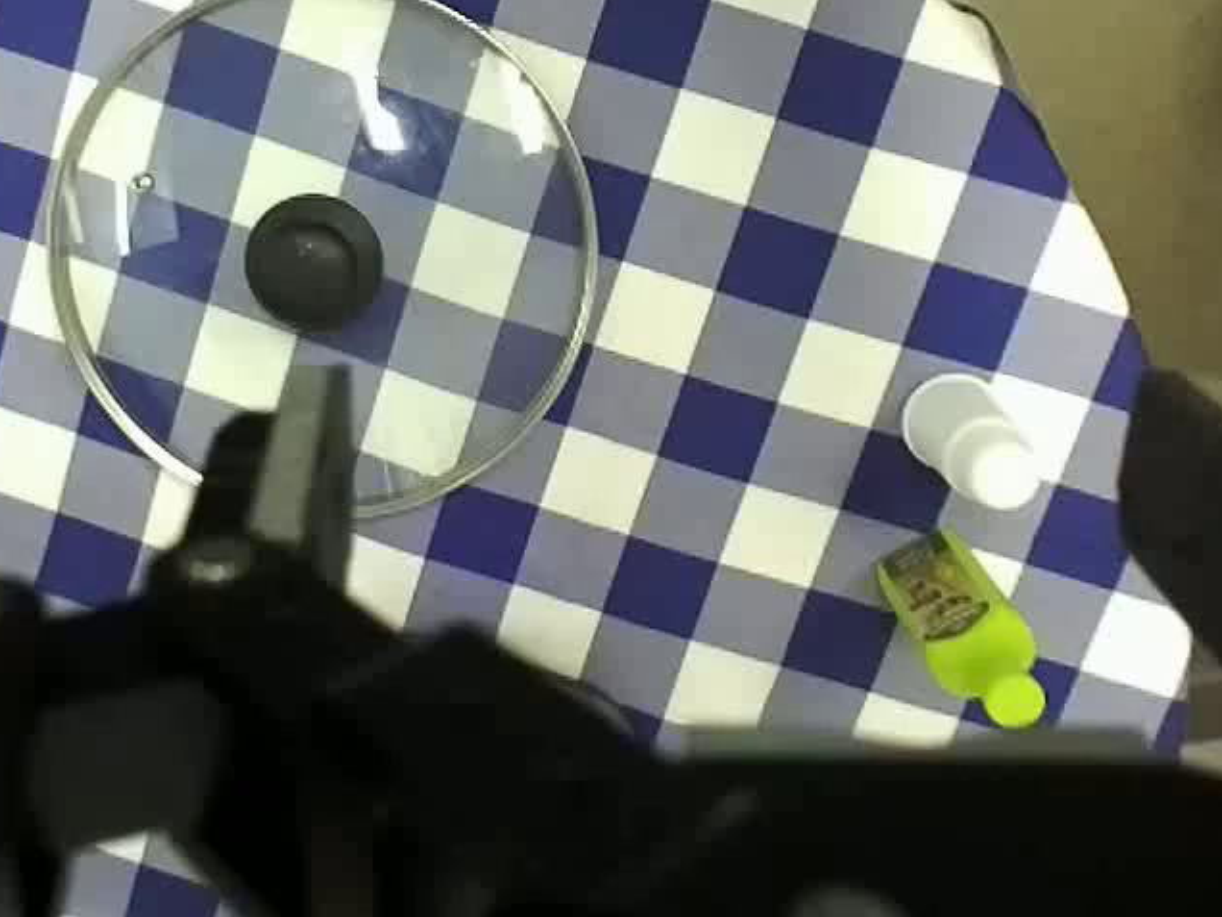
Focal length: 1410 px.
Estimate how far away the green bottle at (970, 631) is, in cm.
56.4
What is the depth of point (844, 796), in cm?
8.9
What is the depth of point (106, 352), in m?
0.666
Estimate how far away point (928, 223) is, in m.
0.624
